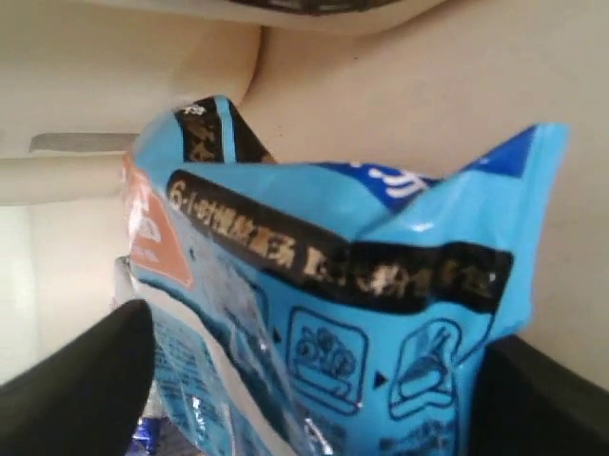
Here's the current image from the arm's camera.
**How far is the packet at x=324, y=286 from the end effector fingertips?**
Approximately 5 cm.

